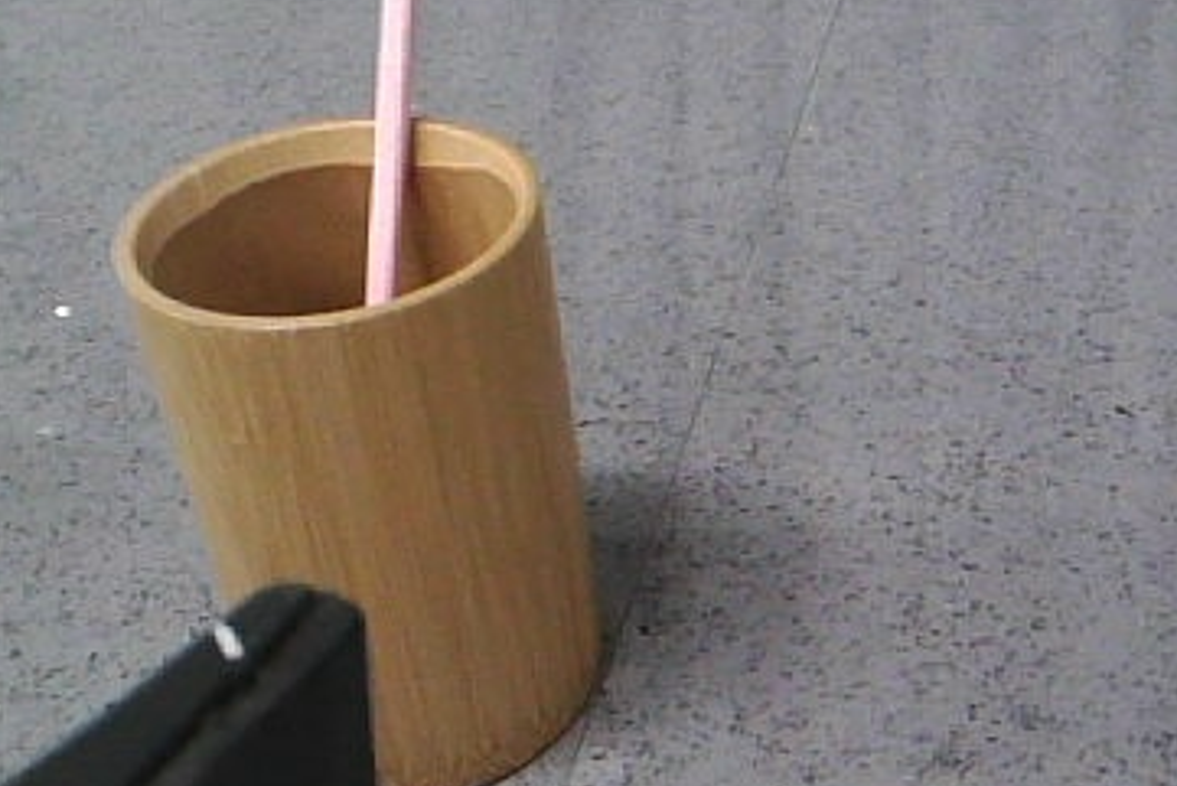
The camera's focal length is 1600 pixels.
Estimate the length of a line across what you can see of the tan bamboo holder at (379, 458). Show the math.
Physical span: about 15.0 cm
Edge pixels: (296, 128), (503, 774)
Span in the image = sqrt((503 - 296)^2 + (774 - 128)^2) = 678 px
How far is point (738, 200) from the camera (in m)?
0.57
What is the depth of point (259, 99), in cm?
65.1
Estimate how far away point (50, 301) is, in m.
0.53
